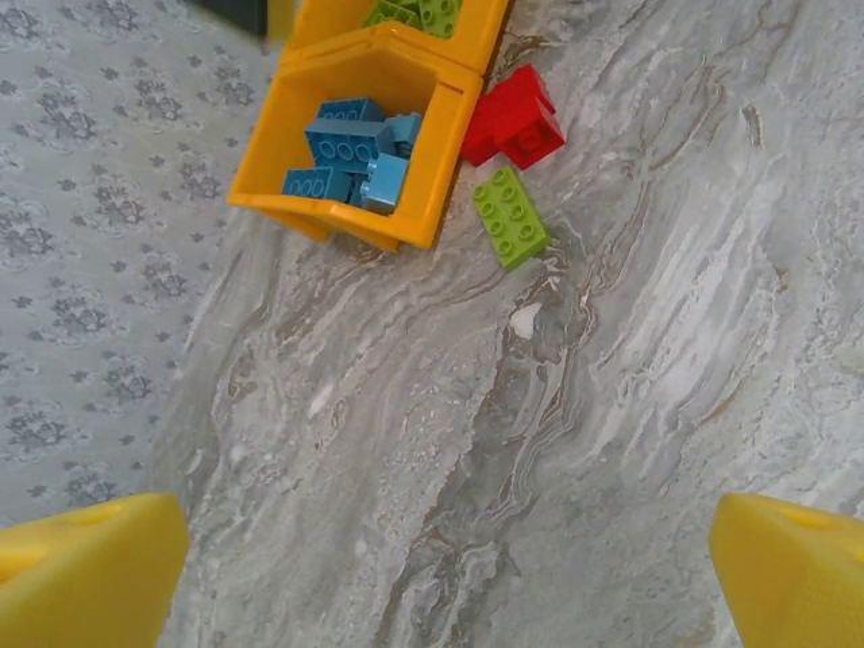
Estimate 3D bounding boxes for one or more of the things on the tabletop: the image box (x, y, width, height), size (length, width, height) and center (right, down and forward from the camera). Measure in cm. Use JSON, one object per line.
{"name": "red toy brick", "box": [495, 96, 71, 74], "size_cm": [3.4, 3.4, 2.9], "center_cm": [5.9, -12.1, 32.5]}
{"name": "red toy brick", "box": [490, 63, 66, 52], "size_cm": [3.4, 3.0, 2.0], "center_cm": [6.1, -14.1, 33.6]}
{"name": "red toy brick", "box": [460, 96, 38, 70], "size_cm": [4.0, 1.7, 2.0], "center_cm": [3.7, -12.6, 35.0]}

